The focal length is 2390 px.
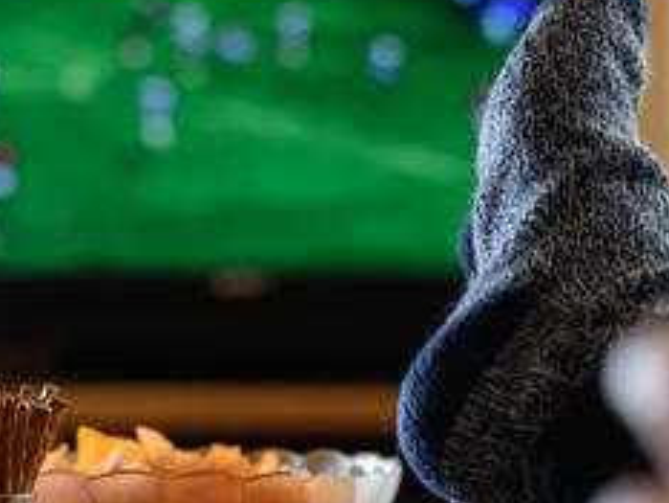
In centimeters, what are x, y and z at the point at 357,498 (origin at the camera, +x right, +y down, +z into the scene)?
(1, 11, 105)

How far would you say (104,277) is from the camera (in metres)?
3.43

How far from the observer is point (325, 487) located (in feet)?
3.40

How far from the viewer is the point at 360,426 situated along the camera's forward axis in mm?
3339

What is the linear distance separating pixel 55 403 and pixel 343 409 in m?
2.42

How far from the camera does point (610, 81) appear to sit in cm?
107

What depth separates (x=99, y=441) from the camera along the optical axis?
1.07 meters

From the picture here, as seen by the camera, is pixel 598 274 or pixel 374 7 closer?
pixel 598 274

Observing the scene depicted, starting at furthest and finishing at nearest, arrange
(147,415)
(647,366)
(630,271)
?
(147,415), (630,271), (647,366)

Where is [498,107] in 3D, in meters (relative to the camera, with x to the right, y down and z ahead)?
(0.07, -0.06, 1.08)

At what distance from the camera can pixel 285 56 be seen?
3.43 meters

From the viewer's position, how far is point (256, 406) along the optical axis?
11.0ft

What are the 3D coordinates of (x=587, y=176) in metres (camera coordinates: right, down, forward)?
(0.10, -0.03, 0.96)

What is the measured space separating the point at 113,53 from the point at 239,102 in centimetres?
19

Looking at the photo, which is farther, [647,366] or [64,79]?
[64,79]

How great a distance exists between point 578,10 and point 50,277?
93.5 inches

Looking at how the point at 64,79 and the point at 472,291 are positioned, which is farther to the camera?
the point at 64,79

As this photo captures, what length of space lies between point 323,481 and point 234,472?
39 millimetres

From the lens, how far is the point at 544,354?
852 millimetres

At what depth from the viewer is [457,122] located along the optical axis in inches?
135

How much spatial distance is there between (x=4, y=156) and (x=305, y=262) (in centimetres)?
46

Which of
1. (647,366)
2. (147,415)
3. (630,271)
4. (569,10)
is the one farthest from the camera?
(147,415)

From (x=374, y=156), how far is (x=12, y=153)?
52 centimetres
